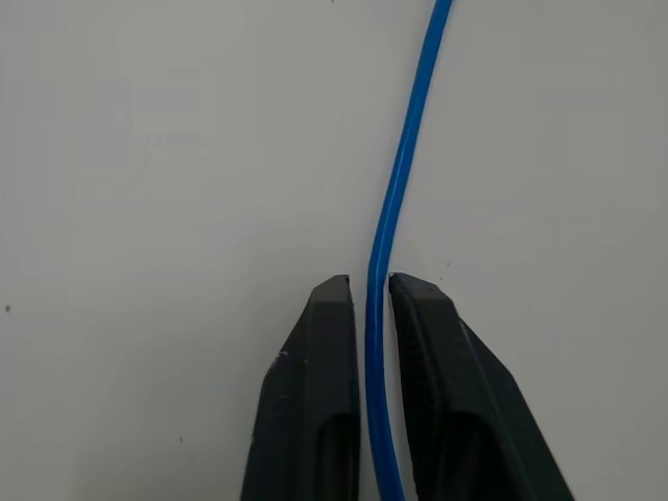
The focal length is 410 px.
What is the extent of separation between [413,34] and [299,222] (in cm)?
7.4

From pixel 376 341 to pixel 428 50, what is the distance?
92 millimetres

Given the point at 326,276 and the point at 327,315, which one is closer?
the point at 327,315

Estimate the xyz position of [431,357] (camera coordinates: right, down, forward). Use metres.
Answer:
(0.016, 0.017, 0.066)

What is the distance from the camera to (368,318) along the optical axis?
98mm

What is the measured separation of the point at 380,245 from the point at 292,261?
0.023m

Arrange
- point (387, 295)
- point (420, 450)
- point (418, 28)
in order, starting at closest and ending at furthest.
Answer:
point (420, 450) < point (387, 295) < point (418, 28)

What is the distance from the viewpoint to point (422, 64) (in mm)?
125

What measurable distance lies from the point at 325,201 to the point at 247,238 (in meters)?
0.022

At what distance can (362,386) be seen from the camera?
8.6 cm

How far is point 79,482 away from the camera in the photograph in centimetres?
8.9

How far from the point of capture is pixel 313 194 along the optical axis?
110 mm

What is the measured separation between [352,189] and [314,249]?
0.065ft

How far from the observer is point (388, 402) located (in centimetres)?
8.9

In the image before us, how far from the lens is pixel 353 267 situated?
0.105m

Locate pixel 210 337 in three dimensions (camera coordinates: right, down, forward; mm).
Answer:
(-29, 21, 100)

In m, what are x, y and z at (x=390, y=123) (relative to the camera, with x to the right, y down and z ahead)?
(0.018, -0.037, 0.119)

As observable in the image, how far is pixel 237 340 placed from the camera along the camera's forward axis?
0.098m

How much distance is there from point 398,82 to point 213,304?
83 mm

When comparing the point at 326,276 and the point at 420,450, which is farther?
the point at 326,276

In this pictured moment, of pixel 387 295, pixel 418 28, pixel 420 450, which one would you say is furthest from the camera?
pixel 418 28

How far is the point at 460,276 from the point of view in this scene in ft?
0.361

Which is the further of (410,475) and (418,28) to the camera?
(418,28)
